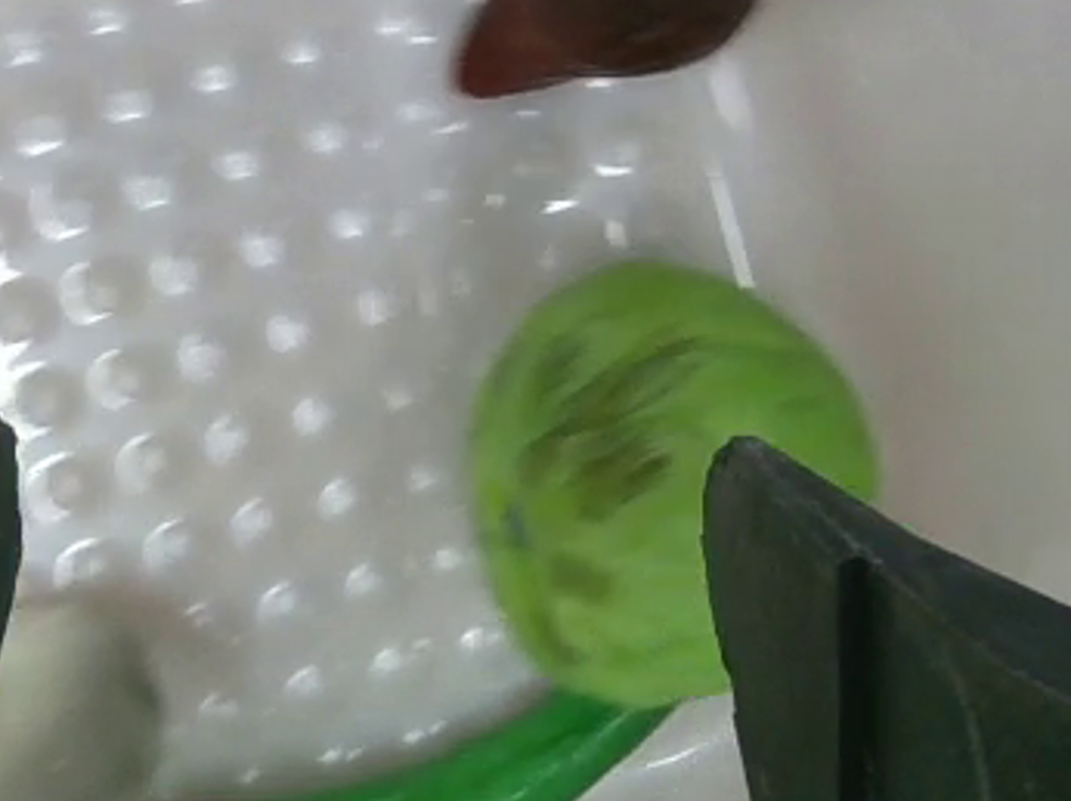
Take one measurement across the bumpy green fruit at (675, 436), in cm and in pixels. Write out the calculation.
Actual size ~ 6.7 cm
Edges: (523, 641), (771, 309)
Size in the image = sqrt((771 - 523)**2 + (641 - 309)**2) = 414 px
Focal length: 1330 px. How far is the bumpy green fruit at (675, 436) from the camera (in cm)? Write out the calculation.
Depth = focal length * actual size / size in the image = 1330 * 6.7 / 414 = 21.5 cm
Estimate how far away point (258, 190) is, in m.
0.266
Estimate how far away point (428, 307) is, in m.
0.268
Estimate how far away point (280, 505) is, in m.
0.272
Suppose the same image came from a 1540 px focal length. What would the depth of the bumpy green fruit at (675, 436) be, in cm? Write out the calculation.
Depth = focal length * actual size / size in the image = 1540 * 6.7 / 414 = 24.9 cm
